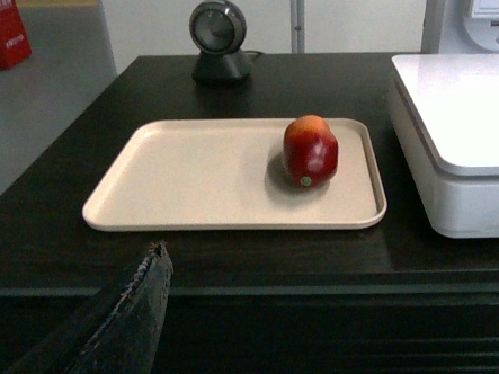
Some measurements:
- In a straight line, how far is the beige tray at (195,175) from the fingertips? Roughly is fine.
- About 17 in
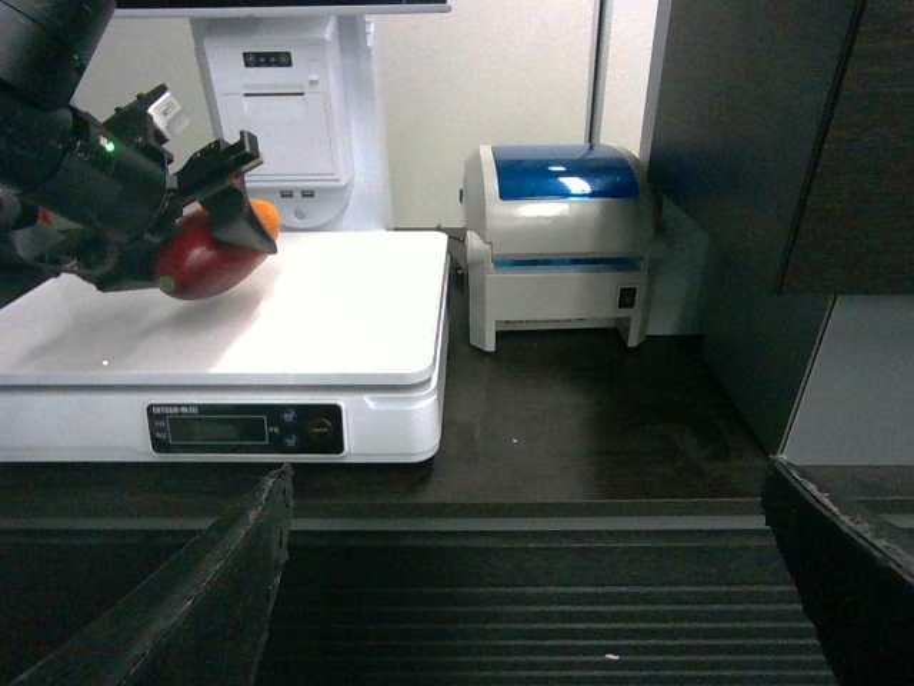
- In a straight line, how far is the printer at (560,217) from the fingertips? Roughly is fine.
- About 17 in
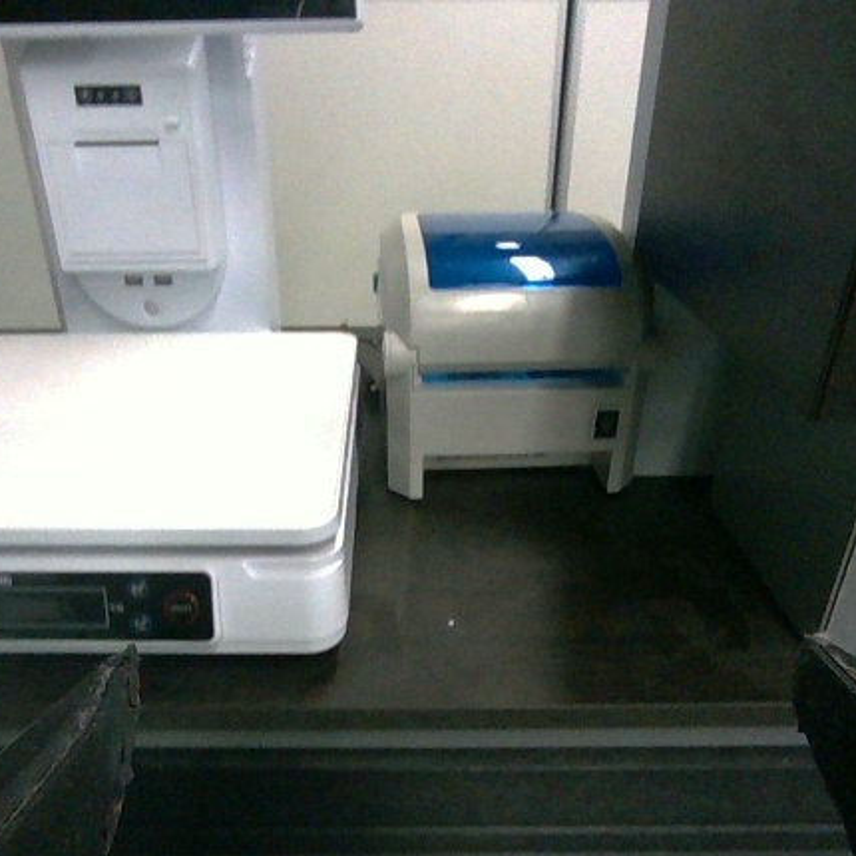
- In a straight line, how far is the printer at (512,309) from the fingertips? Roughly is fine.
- About 17 in
